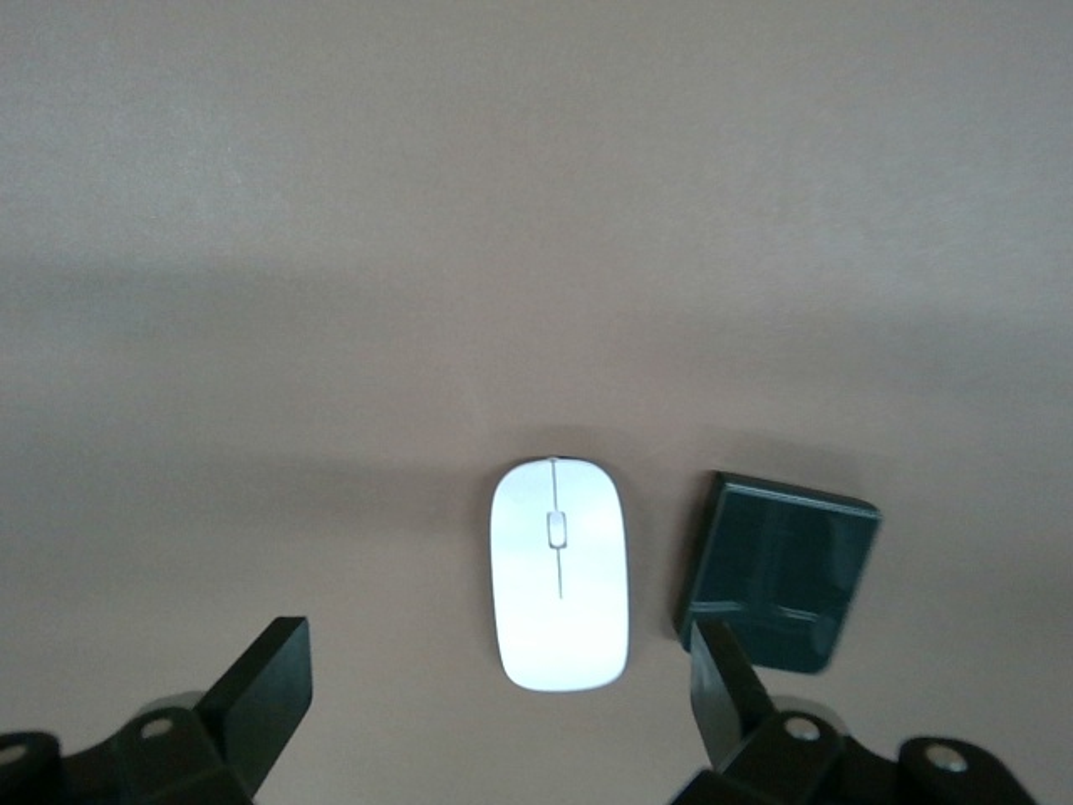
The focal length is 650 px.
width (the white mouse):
55 mm
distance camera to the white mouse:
272 mm
